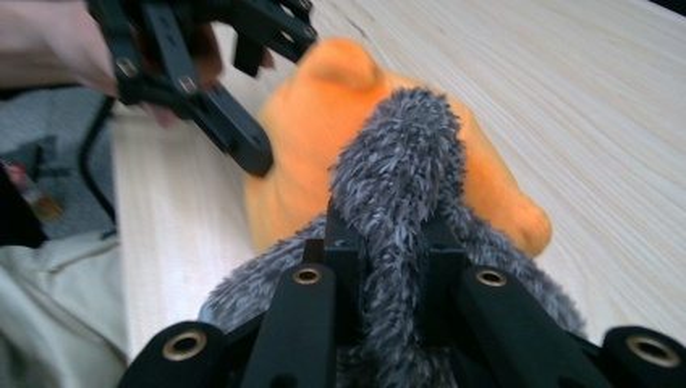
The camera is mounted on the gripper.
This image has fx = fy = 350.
Input: Would you say the grey fuzzy cloth at (400, 177) lies more than 7 inches from where the camera is?
Output: No
Input: Quick one: the orange plush toy at (324, 138) nearer the lens than pixel (319, 283)?
Output: No
Input: is pixel (188, 47) further away than 10 inches from cam
Output: No
Input: Estimate depth: pixel (652, 105). Tell me briefly.
Output: It's about 11.9 inches away.
Input: What depth does the camera see pixel (482, 80) at? Tell me briefly.
Output: Its depth is about 13.0 inches.
Input: How far would I have to move to get from the orange plush toy at (324, 138) to pixel (188, 47) in a straight line? Tell me briefly.
Output: Looks like 4.8 inches.
Input: Straight-line distance, the grey fuzzy cloth at (400, 177) to pixel (581, 97)? Tell me briefly.
Output: ~12.3 inches
Input: So how far away from us is pixel (80, 16) in this picture? Tell me briefly.
Output: Its depth is about 7.8 inches.
